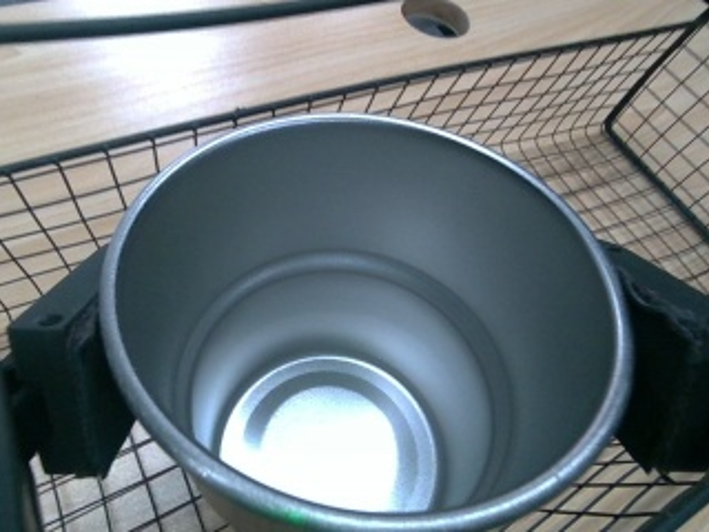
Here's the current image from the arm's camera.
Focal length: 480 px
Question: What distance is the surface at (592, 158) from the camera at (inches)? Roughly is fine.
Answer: 11 inches

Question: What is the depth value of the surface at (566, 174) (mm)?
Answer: 278 millimeters

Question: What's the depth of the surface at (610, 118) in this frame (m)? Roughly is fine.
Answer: 0.30 meters

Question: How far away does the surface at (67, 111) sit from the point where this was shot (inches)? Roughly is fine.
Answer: 9 inches

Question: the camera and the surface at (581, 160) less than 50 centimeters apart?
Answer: yes

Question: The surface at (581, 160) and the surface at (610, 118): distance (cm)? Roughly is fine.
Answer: 4 centimeters

